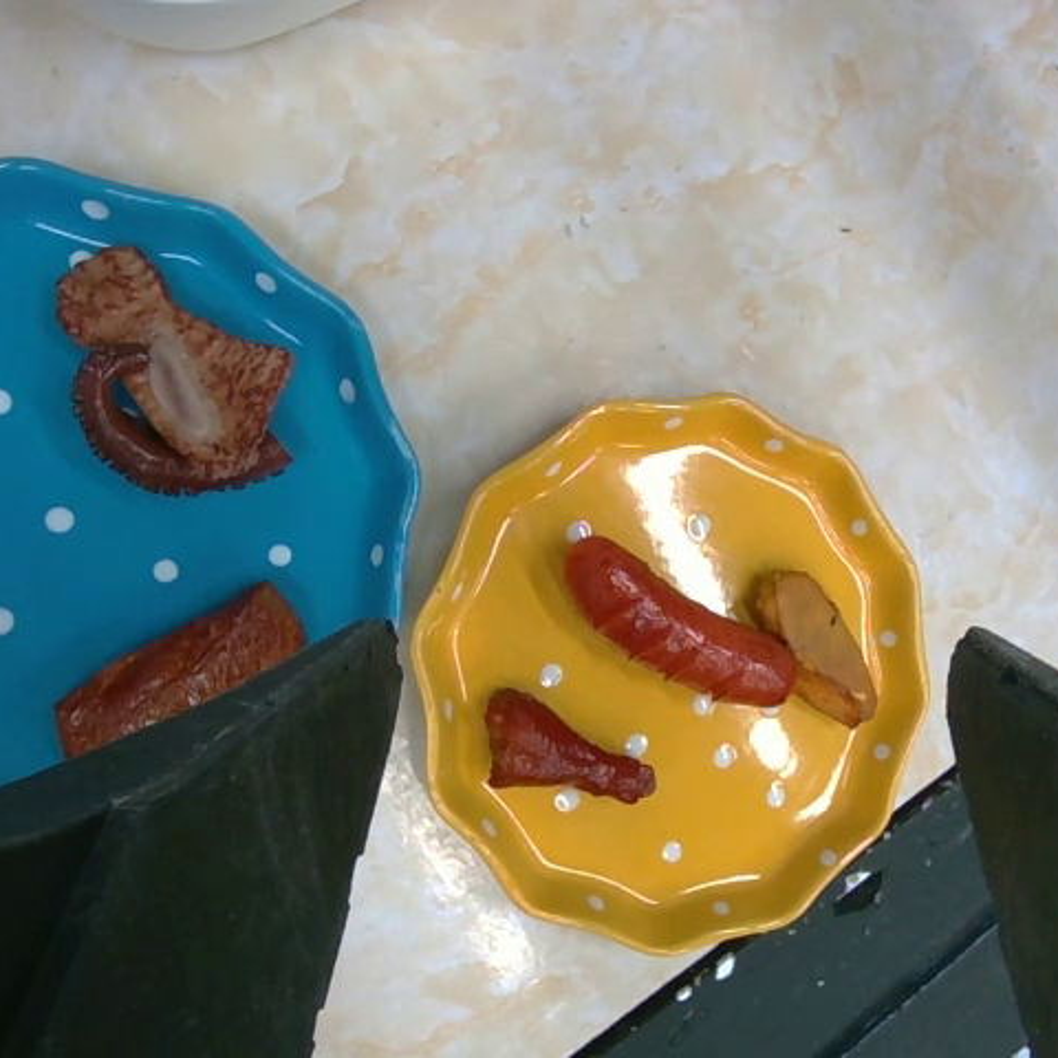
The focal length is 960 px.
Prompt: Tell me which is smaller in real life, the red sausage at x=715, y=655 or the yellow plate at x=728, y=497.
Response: The red sausage

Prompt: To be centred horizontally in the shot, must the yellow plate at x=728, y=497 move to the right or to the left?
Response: Left

